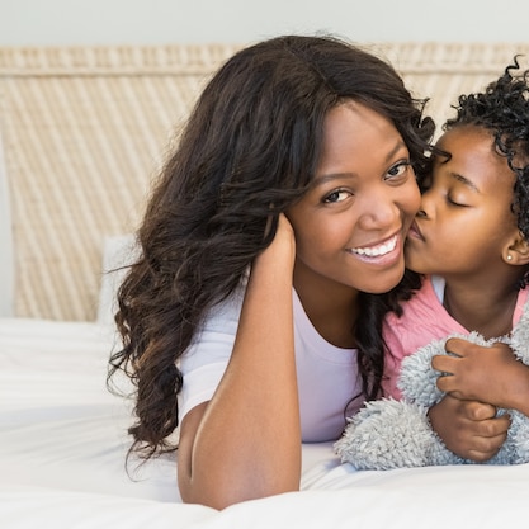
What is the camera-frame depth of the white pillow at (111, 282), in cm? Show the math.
Edges: (120, 235), (111, 325)
Actual span across the view ~ 22.0 cm
Span in pixels = sqrt((120 - 111)**2 + (325 - 235)**2) = 90 px
Focal length ~ 1020 px
Distance = focal length * actual span / span in pixels = 1020 * 22.0 / 90 = 249.3 cm
